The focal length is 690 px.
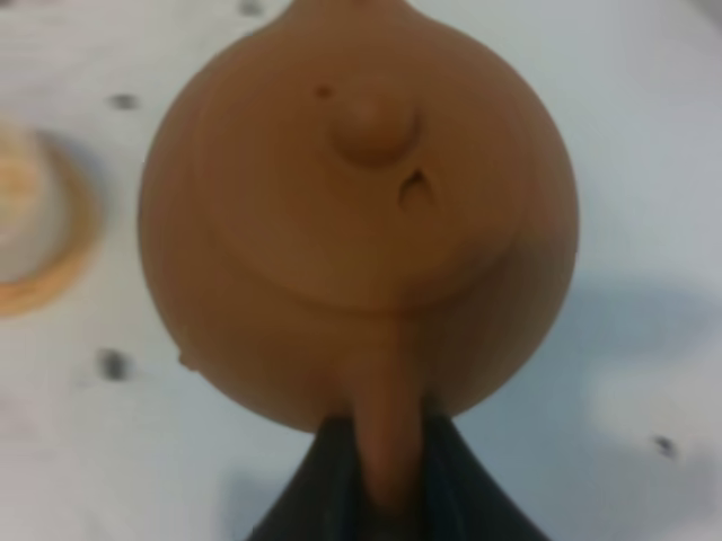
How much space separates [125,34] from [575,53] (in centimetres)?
20.3

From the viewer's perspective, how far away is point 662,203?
12.45 inches

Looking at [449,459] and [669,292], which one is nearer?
[449,459]

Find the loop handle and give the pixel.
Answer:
(389,428)

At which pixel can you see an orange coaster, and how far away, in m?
(56, 272), 0.246 m

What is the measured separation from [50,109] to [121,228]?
0.054m

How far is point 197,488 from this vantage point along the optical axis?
0.239 meters

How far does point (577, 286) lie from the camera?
29.4 centimetres

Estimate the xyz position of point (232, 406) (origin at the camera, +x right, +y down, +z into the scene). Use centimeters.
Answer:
(-4.7, 4.9, 25.0)

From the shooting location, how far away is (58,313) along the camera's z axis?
24.5 cm

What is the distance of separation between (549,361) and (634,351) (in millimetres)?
40

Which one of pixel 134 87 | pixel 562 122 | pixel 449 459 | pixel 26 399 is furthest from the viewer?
pixel 562 122

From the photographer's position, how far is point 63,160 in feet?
0.851

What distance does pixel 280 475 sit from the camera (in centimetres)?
24.7

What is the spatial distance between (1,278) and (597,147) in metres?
0.251

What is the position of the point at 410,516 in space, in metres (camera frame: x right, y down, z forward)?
(0.007, 0.036, 0.101)

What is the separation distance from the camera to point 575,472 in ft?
0.892

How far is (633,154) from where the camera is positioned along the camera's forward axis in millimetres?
320

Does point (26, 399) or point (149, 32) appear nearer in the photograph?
point (26, 399)

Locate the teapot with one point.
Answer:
[361,215]
